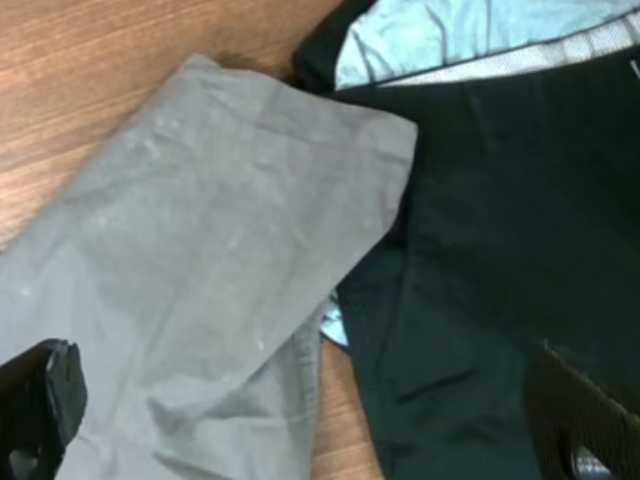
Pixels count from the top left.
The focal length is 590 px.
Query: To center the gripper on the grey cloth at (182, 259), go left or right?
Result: left
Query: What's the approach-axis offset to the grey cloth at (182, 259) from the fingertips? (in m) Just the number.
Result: 0.217
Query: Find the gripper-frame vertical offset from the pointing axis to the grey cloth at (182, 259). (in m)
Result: 0.128 down
